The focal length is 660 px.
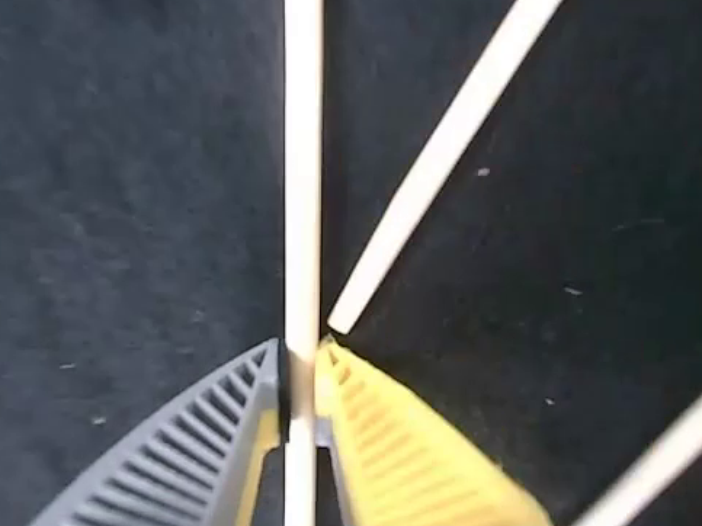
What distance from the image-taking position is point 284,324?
126 mm

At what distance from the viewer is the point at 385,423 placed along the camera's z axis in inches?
4.17

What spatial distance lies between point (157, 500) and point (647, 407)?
9.2 centimetres

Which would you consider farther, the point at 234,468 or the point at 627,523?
the point at 627,523

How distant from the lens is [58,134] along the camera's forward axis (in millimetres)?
120

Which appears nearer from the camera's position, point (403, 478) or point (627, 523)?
point (403, 478)

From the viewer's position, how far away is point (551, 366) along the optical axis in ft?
0.418

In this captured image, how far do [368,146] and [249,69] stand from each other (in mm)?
25

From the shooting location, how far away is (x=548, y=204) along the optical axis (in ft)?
0.395

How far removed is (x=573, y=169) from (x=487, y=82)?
22 millimetres

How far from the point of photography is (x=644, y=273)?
123 millimetres

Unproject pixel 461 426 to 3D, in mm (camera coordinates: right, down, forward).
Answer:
(22, 32, 131)

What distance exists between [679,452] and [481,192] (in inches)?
2.52

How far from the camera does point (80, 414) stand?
13.1 cm

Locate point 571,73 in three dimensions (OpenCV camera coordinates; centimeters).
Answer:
(3.8, -3.2, 11.5)

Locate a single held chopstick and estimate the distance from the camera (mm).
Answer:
[303,138], 118 mm

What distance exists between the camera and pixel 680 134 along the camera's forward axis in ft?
0.383
